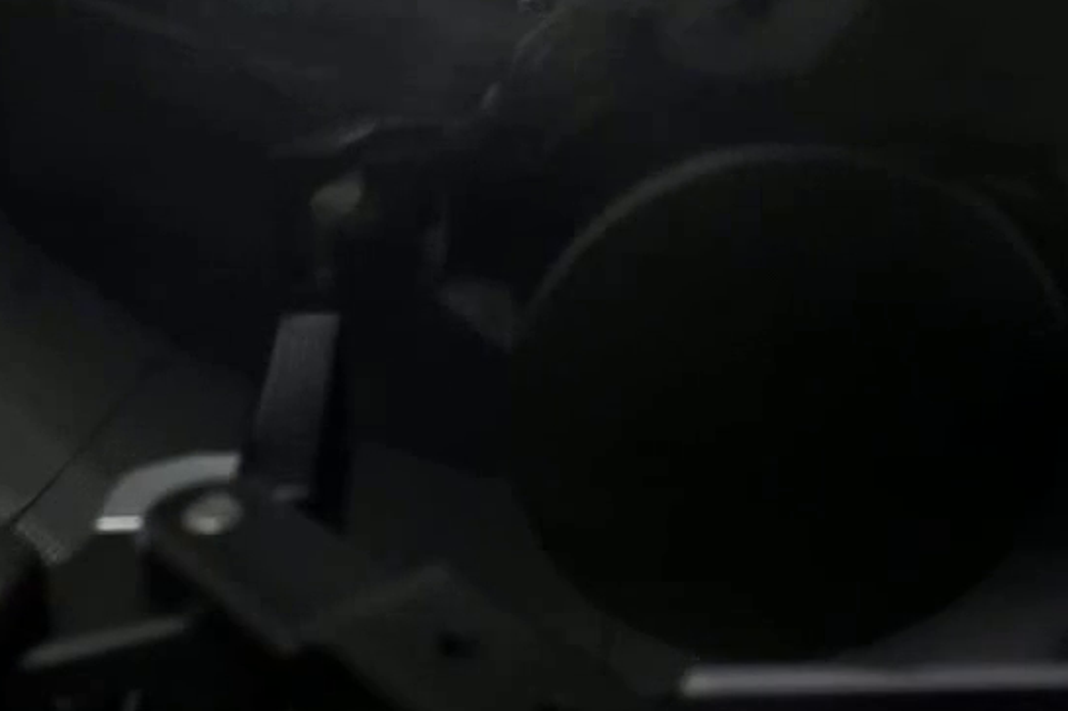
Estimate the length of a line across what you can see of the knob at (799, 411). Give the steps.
True span ≈ 5.5 cm
Endpoints: (526, 326), (1024, 481)
Span in pixels = √((1024 - 526)² + (481 - 326)²) = 522 px
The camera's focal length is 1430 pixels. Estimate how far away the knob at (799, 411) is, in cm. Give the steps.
Depth = focal length × true span / span in pixels = 1430 × 5.5 / 522 = 15.1 cm
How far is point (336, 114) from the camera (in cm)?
24.5
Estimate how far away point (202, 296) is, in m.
0.25
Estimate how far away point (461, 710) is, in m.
0.08
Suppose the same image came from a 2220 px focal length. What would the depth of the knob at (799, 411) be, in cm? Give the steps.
Depth = focal length × true span / span in pixels = 2220 × 5.5 / 522 = 23.4 cm
